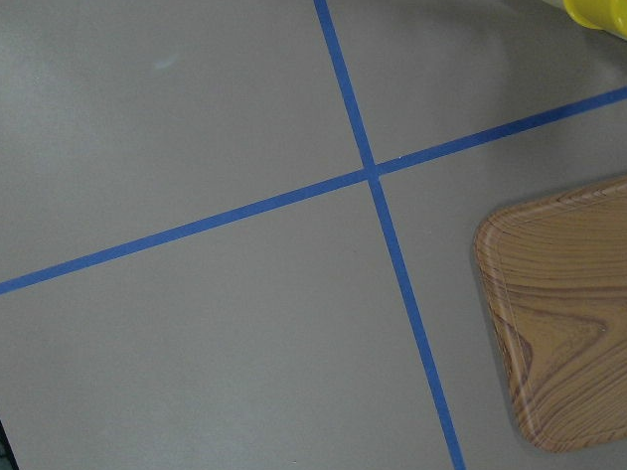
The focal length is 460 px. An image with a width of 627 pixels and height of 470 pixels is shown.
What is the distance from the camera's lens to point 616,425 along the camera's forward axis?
0.390 meters

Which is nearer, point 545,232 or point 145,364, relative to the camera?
point 545,232

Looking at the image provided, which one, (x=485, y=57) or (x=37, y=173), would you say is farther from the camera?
(x=37, y=173)

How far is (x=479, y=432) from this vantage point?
411mm

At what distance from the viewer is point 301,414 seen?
0.418 meters

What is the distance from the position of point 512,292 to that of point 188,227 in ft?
0.931

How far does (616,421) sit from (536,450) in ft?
0.233

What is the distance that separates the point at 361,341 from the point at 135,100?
0.952 feet

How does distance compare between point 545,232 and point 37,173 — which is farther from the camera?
point 37,173

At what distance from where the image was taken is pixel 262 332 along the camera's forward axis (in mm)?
414

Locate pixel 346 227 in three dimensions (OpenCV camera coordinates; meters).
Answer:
(0.029, -0.007, 0.403)

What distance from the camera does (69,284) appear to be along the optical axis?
0.419m

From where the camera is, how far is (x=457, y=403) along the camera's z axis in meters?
0.410

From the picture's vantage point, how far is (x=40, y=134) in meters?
0.410

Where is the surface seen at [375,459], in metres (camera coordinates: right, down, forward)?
(0.056, 0.204, 0.418)

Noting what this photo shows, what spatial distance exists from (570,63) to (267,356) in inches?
14.19

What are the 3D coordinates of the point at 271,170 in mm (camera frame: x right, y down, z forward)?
(-36, -56, 402)

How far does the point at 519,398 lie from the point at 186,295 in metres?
0.304

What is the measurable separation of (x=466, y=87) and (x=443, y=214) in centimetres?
10.8

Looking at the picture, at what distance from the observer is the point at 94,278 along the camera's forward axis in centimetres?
41.7

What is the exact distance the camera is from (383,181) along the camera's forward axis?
0.399 meters
